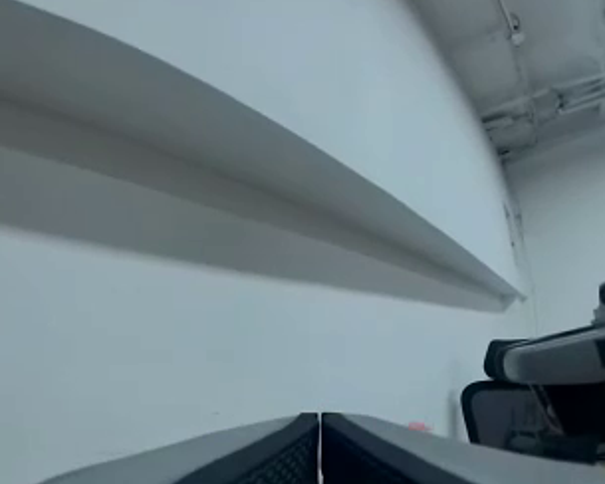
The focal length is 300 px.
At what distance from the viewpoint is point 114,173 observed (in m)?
0.369

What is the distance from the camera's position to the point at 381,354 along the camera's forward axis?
2.288 feet

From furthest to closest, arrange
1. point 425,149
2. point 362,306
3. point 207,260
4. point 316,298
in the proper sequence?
point 425,149
point 362,306
point 316,298
point 207,260

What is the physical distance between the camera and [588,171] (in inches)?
84.81

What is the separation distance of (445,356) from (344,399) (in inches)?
24.37

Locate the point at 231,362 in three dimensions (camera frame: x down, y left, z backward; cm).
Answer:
(17.7, 10.8, -42.1)

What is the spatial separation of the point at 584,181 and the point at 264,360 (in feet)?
10.953

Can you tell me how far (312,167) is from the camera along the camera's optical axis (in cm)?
46.8

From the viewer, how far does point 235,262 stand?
471mm

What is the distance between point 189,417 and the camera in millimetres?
354

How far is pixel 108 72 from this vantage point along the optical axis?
0.885ft

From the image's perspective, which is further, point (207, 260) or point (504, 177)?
point (504, 177)

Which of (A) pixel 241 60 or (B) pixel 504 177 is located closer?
(A) pixel 241 60

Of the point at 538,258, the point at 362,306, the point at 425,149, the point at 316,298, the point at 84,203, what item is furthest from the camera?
the point at 538,258

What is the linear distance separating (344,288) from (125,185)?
46.5 centimetres

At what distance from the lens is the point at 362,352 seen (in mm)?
644

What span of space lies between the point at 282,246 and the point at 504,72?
236.2cm

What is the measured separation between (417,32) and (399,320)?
1.373 m

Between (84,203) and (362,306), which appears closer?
(84,203)

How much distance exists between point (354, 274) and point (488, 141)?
2393 millimetres

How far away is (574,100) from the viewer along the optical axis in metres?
1.876

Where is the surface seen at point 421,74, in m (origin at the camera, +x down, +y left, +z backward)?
(-0.656, -0.445, -1.032)

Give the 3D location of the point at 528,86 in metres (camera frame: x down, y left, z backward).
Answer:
(-1.281, -1.750, -1.876)
